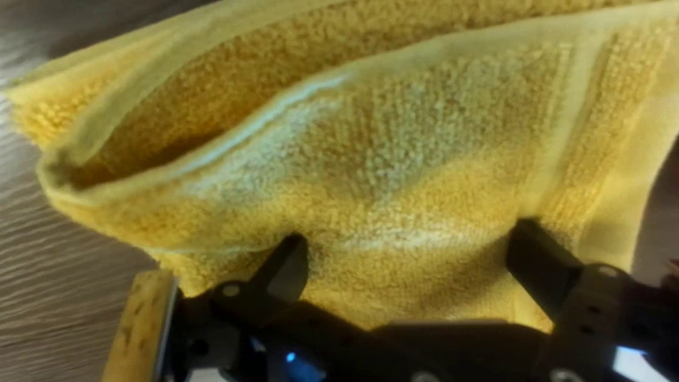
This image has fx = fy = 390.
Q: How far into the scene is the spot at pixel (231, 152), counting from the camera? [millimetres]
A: approximately 120 millimetres
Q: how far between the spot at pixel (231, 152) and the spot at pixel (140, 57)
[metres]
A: approximately 0.035 metres
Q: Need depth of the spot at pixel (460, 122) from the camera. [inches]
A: approximately 4.8 inches
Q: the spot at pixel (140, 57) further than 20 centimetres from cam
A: no
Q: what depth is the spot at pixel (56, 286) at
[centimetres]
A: approximately 16.0 centimetres
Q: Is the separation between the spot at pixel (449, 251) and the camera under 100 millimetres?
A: no
